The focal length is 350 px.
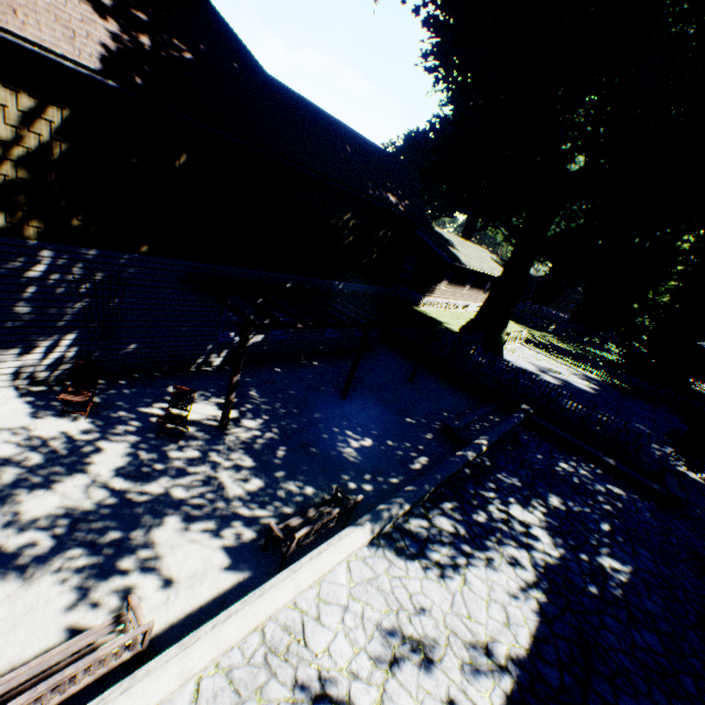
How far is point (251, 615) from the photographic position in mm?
4316

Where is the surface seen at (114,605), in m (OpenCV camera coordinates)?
(-3.43, 3.64, 5.07)

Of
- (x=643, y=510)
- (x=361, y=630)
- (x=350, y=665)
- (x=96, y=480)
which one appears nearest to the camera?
(x=350, y=665)

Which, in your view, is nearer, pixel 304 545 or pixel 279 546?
pixel 279 546

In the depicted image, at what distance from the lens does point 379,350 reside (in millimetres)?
19391

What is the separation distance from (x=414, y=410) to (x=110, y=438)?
1003cm

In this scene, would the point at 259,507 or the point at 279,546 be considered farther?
the point at 259,507

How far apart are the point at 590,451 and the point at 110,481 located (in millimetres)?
14537

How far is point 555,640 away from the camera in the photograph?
5.70 meters

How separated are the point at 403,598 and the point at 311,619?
1.55 meters

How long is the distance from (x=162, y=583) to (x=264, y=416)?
5.18 meters

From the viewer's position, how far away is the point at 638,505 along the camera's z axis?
10758 millimetres

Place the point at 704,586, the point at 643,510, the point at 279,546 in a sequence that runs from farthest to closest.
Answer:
the point at 643,510 → the point at 704,586 → the point at 279,546

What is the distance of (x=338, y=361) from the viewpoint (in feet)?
52.7

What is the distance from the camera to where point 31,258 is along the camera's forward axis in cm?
745

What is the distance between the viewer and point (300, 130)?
1139 centimetres

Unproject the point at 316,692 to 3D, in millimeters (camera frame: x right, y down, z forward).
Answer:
(-416, 3950, 4098)

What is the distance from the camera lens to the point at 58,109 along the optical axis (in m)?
6.73

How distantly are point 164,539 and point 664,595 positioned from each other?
33.4ft

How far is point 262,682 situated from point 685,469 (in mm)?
18718

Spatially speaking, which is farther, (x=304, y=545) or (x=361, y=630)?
(x=304, y=545)

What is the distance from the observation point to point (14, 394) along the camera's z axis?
8.06 meters

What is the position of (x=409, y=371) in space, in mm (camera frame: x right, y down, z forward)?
(2879, 978, 17891)
